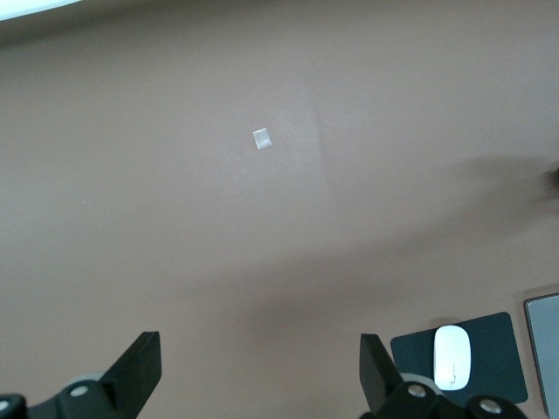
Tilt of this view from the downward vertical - 4°
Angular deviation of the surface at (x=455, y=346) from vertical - 85°
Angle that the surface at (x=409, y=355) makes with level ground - 1°
